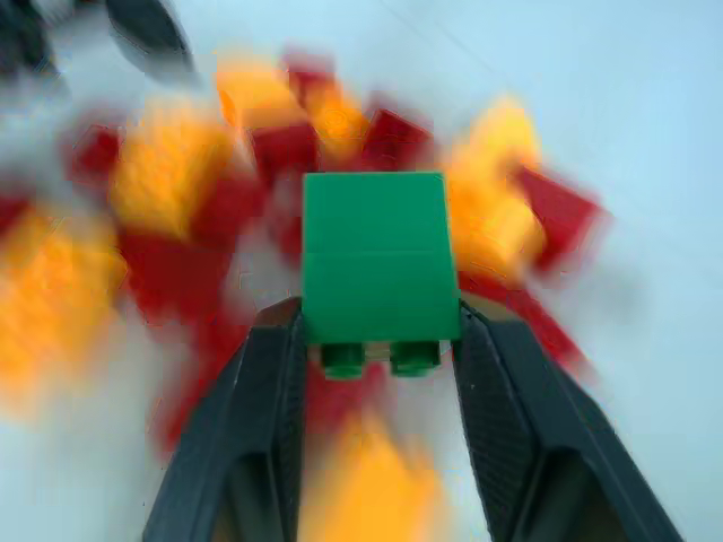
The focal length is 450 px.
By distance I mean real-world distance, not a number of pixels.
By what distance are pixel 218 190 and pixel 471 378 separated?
14.4cm

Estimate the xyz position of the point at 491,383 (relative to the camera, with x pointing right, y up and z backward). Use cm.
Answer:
(2.1, -1.8, -6.9)

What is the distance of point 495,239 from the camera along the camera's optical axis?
16.1 centimetres

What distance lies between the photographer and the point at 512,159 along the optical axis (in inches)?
7.27

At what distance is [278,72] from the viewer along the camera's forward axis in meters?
0.210

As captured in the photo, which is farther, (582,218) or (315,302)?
(582,218)

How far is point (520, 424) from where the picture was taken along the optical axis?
0.199 feet

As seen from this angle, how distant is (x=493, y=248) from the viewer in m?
0.159

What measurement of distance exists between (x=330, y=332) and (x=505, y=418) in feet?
0.117

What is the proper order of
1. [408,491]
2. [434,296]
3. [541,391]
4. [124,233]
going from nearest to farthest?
1. [541,391]
2. [434,296]
3. [408,491]
4. [124,233]

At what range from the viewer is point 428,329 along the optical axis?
0.086 m

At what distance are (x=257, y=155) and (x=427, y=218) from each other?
121mm

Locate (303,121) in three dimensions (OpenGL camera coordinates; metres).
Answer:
(-0.023, 0.066, -0.196)

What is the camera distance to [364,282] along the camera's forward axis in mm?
89

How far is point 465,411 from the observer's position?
0.282ft

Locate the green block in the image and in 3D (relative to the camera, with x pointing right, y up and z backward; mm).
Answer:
[377, 259], at (5, 2, -91)

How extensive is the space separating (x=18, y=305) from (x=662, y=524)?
17.4 cm

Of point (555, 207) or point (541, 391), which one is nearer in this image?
point (541, 391)
